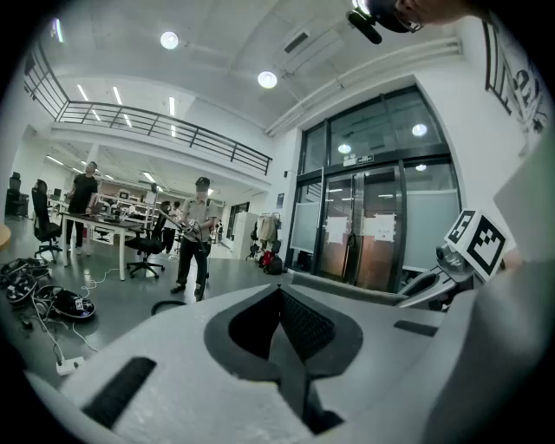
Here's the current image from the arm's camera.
which one closer to camera, point <364, 196> or point <284, 153>?
Answer:
point <364, 196>
Point <355, 238> is it farther from camera than point <192, 169>? (Y/N)
Answer:
N
What is the Euclidean distance between point <355, 238> and point <332, 109>? [m]
Answer:
3.6 m
How far off is point <192, 169> from point <166, 167>? [m]
Answer:
1.0 m
For this image, determine the depth of point <166, 167>. [m]
Answer:
3.2 m
How far away from the viewer does point <332, 109> sit? [m]
Answer:
2.9 m
How far apart, point to point, are point <181, 114> and point <364, 196>? [m]
Answer:
5.5 m
Give me the range from the camera to point <181, 114>. [m]
Answer:
2.9 m
